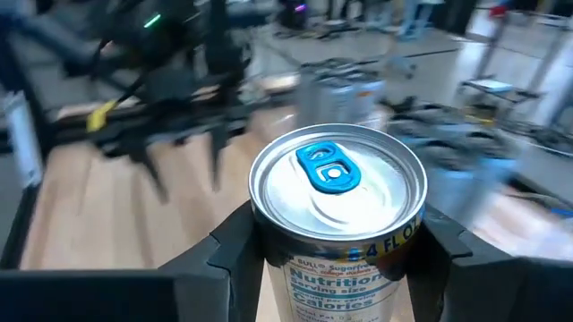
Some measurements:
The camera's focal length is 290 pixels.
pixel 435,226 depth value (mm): 78
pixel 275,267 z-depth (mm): 88
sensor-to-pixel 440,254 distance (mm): 68
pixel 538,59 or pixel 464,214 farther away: pixel 538,59
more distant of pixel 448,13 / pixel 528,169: pixel 448,13
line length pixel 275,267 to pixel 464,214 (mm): 316
